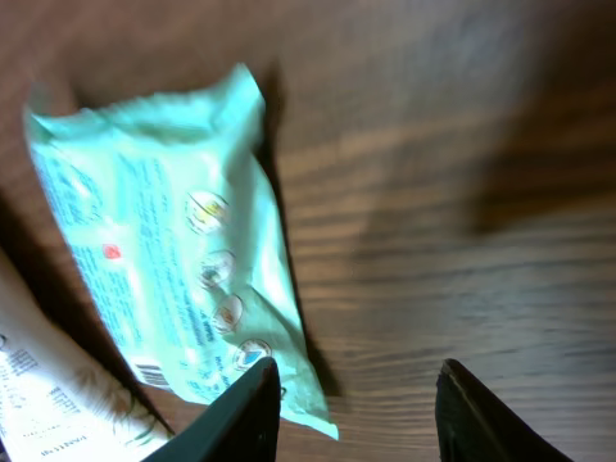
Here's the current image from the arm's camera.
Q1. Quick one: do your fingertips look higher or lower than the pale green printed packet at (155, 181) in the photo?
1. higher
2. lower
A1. 2. lower

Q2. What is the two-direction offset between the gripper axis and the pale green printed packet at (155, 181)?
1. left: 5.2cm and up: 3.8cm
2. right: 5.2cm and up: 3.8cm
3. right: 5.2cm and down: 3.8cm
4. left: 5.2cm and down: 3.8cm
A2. 1. left: 5.2cm and up: 3.8cm

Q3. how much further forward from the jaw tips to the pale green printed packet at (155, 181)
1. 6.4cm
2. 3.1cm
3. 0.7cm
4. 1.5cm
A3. 2. 3.1cm

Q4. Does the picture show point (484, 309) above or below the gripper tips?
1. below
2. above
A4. 2. above

